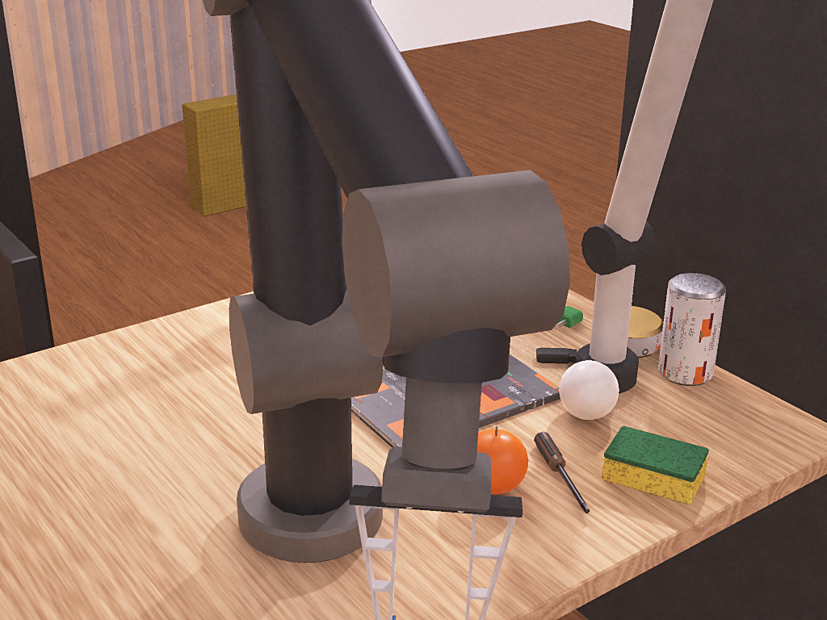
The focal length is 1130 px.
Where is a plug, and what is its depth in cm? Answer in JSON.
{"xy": [556, 355], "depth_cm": 138.8}
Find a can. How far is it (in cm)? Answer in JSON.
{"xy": [691, 328], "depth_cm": 131.1}
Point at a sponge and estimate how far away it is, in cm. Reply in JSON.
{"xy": [655, 464], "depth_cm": 114.2}
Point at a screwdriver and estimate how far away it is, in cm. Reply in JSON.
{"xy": [557, 463], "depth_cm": 117.9}
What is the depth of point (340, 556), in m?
1.054
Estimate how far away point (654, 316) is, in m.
1.436
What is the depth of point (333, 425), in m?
1.026
